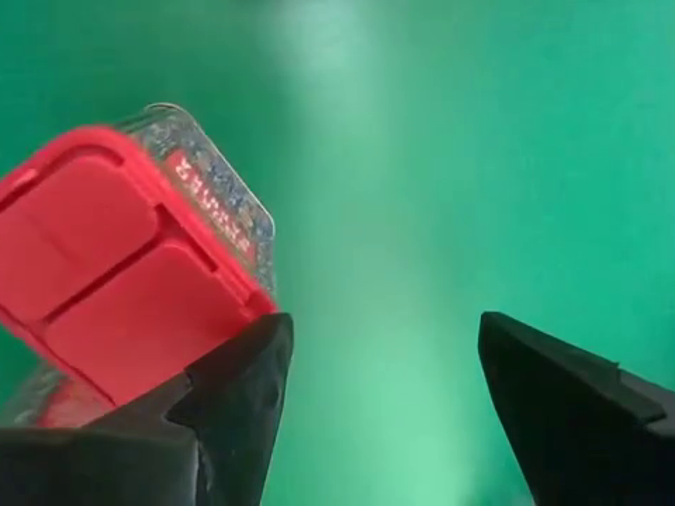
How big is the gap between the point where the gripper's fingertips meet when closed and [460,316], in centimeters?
13.0

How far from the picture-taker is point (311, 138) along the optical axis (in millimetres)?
185

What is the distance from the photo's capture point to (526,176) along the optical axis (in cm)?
20.6

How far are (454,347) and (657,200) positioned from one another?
0.125m

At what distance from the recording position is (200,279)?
96 mm

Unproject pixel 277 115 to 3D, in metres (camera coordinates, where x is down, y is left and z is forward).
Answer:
(-0.054, 0.024, 0.180)

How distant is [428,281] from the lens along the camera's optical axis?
0.218 m

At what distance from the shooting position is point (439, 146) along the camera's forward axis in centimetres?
19.5

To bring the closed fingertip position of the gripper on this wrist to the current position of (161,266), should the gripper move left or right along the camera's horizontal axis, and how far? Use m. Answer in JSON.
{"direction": "left", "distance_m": 0.050}

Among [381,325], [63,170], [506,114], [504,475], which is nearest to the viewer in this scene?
[63,170]

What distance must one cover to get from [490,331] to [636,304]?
194mm

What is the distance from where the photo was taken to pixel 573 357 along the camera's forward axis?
7.7 cm

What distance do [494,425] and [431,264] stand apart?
11.4 centimetres

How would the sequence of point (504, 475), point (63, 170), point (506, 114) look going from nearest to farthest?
1. point (63, 170)
2. point (506, 114)
3. point (504, 475)

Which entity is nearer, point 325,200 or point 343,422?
point 325,200

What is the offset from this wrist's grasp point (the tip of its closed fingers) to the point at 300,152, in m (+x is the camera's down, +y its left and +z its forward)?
(-0.061, 0.028, 0.078)

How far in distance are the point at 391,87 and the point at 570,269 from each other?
13.1 centimetres

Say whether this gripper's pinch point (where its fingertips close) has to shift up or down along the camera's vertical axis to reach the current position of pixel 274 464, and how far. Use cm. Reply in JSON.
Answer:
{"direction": "down", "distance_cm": 9.6}

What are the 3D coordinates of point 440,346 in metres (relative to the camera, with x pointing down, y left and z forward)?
(0.048, -0.054, 0.233)

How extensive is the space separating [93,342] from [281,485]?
7.43 inches

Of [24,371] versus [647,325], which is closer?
[24,371]

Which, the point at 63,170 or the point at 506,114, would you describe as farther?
the point at 506,114

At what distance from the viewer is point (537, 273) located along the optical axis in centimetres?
22.5

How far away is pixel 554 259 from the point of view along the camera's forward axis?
22.4cm

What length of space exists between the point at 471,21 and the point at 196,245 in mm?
148

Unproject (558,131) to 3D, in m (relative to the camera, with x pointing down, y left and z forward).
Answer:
(-0.055, -0.100, 0.200)

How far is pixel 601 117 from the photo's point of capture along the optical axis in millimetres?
201
